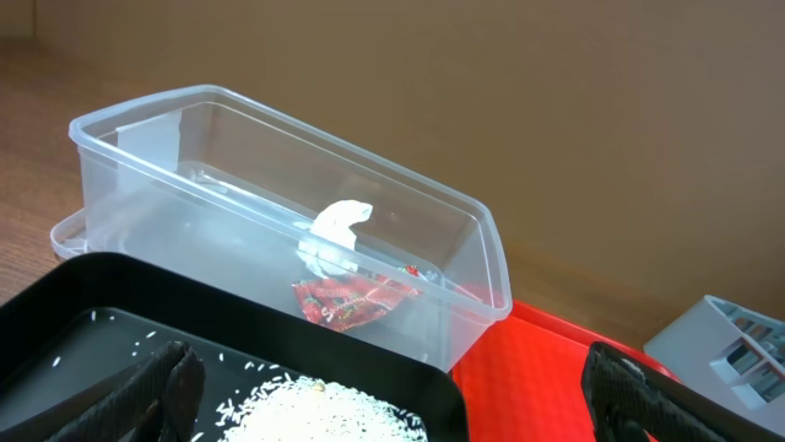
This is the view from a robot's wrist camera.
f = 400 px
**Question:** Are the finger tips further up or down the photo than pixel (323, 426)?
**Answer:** The finger tips are further up in the photo.

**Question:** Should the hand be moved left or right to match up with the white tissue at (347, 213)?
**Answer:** The white tissue at (347, 213) lies to the gripper's left.

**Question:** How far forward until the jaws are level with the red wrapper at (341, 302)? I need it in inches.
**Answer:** Depth-wise, along the approach, the red wrapper at (341, 302) lies in front of the fingers by 6.0 inches.

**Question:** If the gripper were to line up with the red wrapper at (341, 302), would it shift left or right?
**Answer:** The red wrapper at (341, 302) is positioned to the gripper's left.

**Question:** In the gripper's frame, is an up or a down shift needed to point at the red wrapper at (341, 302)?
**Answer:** In the gripper's frame, pointing straight at the red wrapper at (341, 302) requires the gripper to move down.

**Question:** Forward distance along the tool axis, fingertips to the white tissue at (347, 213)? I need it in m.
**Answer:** The axial distance from the jaws to the white tissue at (347, 213) is 0.275 metres.

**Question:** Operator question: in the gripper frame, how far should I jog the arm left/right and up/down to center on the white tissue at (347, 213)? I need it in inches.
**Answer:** To line the gripper up with the white tissue at (347, 213) in its own frame, it should move 1.7 inches left and 3.4 inches down.

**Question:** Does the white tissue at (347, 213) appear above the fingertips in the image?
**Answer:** Yes.

